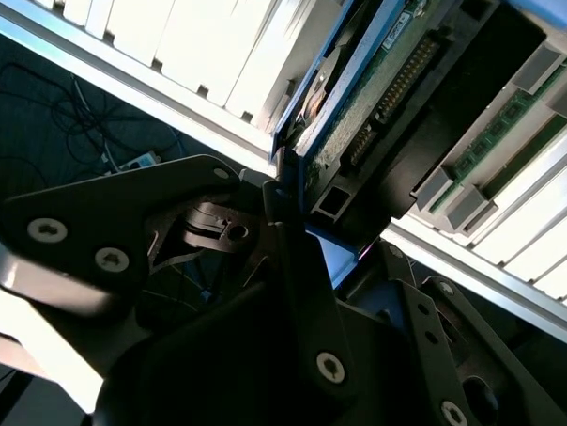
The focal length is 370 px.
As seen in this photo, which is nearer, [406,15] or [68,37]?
[406,15]

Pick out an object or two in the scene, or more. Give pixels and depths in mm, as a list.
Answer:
- disk [381, 97]: 105 mm

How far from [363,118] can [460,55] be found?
30 millimetres

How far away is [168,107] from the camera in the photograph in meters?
0.301

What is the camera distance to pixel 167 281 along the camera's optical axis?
5.018 ft

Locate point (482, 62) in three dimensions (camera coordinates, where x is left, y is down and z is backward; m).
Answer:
(-0.051, -0.038, -0.094)

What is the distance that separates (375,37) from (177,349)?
0.352 feet

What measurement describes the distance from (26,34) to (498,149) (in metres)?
0.374

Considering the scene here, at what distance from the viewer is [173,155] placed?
48.34 inches

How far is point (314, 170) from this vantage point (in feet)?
0.446

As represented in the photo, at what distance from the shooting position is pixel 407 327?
8.9 centimetres

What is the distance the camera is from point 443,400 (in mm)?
72

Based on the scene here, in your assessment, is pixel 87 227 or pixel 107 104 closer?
pixel 87 227

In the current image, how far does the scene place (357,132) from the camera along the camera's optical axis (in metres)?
0.113

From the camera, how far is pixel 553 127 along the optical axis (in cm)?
27.2

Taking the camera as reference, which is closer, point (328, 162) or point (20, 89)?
point (328, 162)

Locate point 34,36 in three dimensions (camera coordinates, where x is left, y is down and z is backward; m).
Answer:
(0.189, -0.134, -0.278)

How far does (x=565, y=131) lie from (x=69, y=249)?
340 mm
